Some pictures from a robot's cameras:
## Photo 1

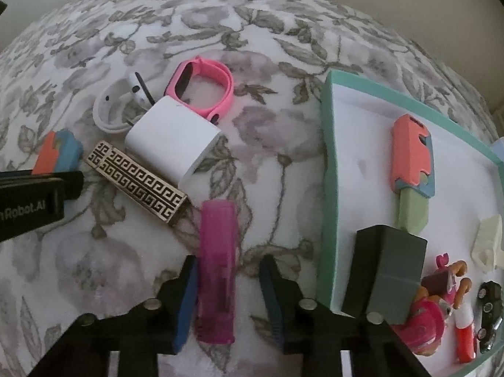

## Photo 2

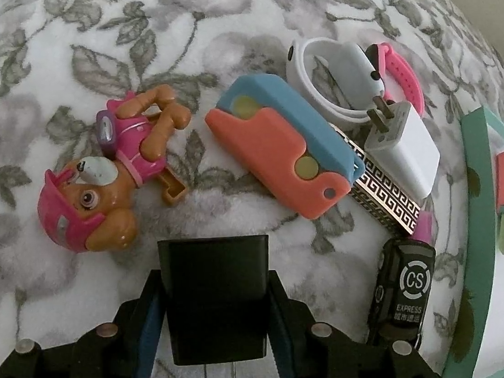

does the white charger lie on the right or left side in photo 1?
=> left
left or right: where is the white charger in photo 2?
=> right
